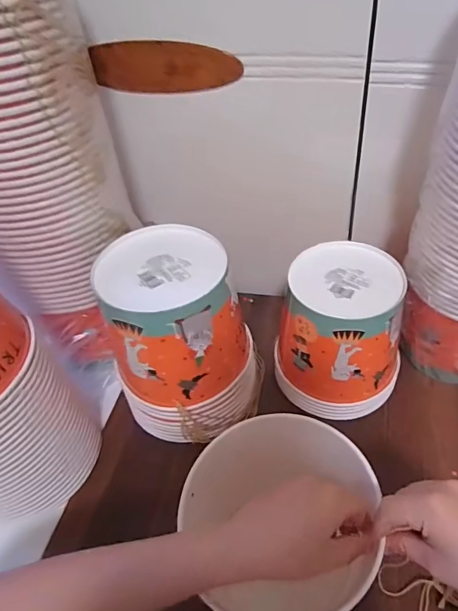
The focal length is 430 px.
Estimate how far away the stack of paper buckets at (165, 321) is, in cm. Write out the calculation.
Edges: (145, 227), (208, 442)
Actual size ≈ 25.3 cm
Apparent size = sqrt((208 - 145)^2 + (442 - 227)^2) = 224 px
Distance from the camera = focal length * actual size / apparent size = 430 * 25.3 / 224 = 48.6 cm
